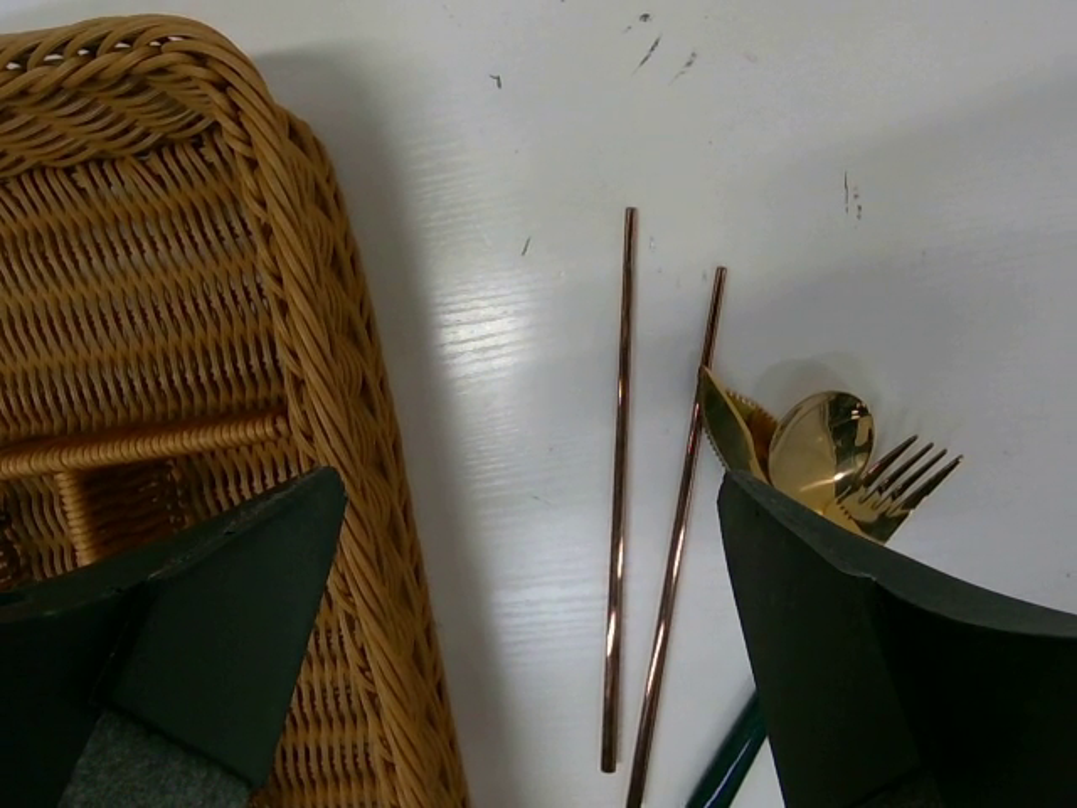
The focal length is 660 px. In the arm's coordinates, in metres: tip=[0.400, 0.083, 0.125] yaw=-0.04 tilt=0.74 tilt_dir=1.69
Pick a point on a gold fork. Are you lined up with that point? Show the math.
Gold fork: pixel (880, 500)
Spot straight below the gripper: (579, 409)
Offset right in the image ≈ 0.113 m
Offset up in the image ≈ -0.031 m
Image right, in the arm's axes = (cos(yaw), sin(yaw)) = (cos(-0.04), sin(-0.04)) = (0.999, -0.040)
Image up, in the arm's axes = (-sin(yaw), cos(yaw)) = (0.040, 0.999)
Move = offset right × image right + offset up × image up = 0.113 × (0.999, -0.040) + (-0.031) × (0.040, 0.999) = (0.112, -0.035) m
New position = tip + move = (0.400, 0.083) + (0.112, -0.035) = (0.512, 0.048) m
Length of the move = √(0.112² + (-0.035)²) = 0.117 m
Lined up (within 0.02 m)? 0.117 ≥ 0.02, so no
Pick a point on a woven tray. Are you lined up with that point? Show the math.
Woven tray: pixel (192, 354)
Spot straight below the gripper: (579, 409)
Offset right in the image ≈ -0.155 m
Offset up in the image ≈ 0.020 m
Image right, in the arm's axes = (cos(yaw), sin(yaw)) = (cos(-0.04), sin(-0.04)) = (0.999, -0.040)
Image up, in the arm's axes = (-sin(yaw), cos(yaw)) = (0.040, 0.999)
Move = offset right × image right + offset up × image up = -0.155 × (0.999, -0.040) + 0.020 × (0.040, 0.999) = (-0.154, 0.026) m
New position = tip + move = (0.400, 0.083) + (-0.154, 0.026) = (0.246, 0.109) m
Length of the move = √((-0.154)² + 0.026²) = 0.156 m
Lined up (within 0.02 m)? 0.156 ≥ 0.02, so no
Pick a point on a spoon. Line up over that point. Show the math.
Spoon: pixel (825, 441)
Spot straight below the gripper: (579, 409)
Offset right in the image ≈ 0.084 m
Offset up in the image ≈ -0.005 m
Image right, in the arm's axes = (cos(yaw), sin(yaw)) = (cos(-0.04), sin(-0.04)) = (0.999, -0.040)
Image up, in the arm's axes = (-sin(yaw), cos(yaw)) = (0.040, 0.999)
Move = offset right × image right + offset up × image up = 0.084 × (0.999, -0.040) + (-0.005) × (0.040, 0.999) = (0.084, -0.008) m
New position = tip + move = (0.400, 0.083) + (0.084, -0.008) = (0.484, 0.075) m
Length of the move = √(0.084² + (-0.008)²) = 0.084 m
Lined up to begin with (within 0.02 m)? 0.084 ≥ 0.02, so no
